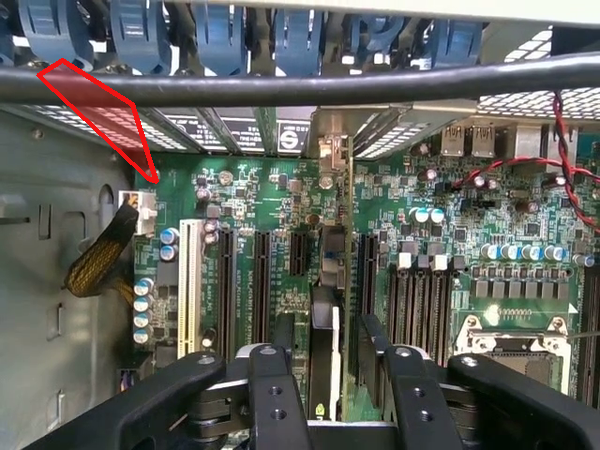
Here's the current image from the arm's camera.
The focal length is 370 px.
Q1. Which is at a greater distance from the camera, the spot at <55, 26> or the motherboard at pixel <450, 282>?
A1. The motherboard at pixel <450, 282>

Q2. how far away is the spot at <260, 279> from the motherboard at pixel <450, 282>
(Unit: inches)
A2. 4.5in

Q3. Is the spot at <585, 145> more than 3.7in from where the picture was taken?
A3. Yes

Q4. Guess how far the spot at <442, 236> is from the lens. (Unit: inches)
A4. 8.8in

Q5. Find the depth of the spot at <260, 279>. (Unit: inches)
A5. 8.3in

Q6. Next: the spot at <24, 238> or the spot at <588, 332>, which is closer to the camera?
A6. The spot at <24, 238>

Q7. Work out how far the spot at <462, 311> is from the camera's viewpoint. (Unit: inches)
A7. 8.9in

